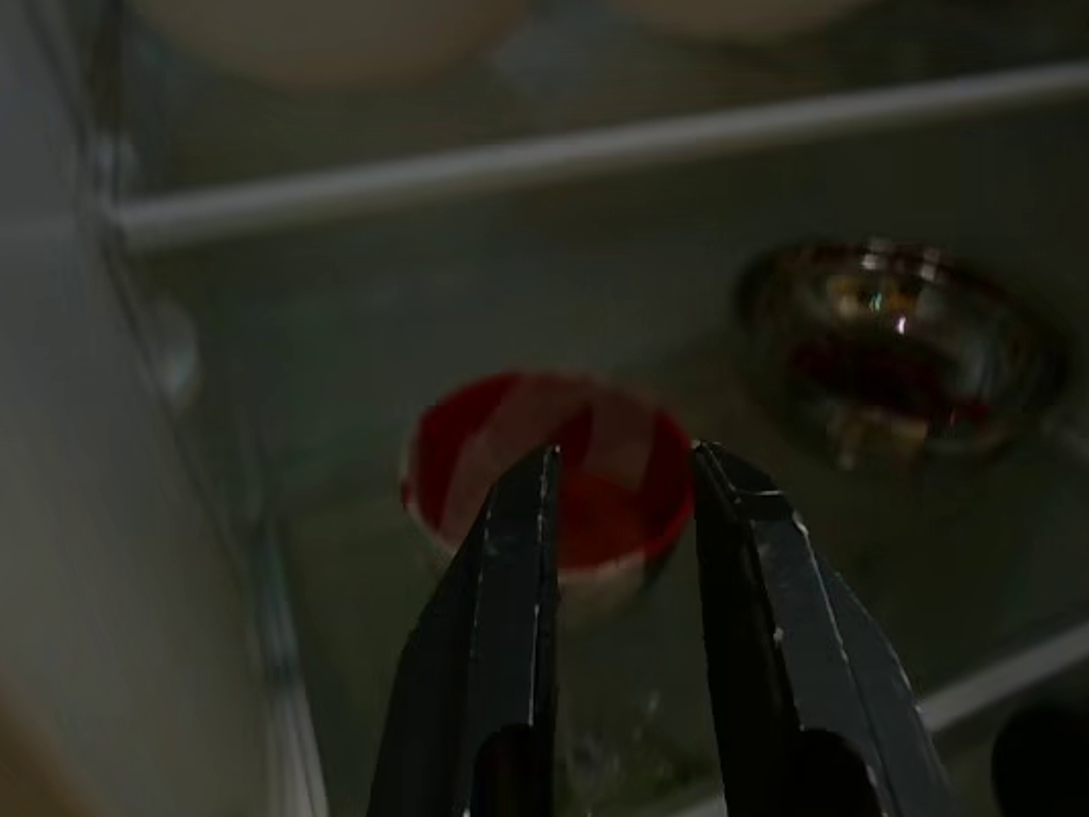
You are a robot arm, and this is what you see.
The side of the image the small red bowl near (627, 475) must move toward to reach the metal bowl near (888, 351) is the right.
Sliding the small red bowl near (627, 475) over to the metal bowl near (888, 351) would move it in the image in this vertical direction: up.
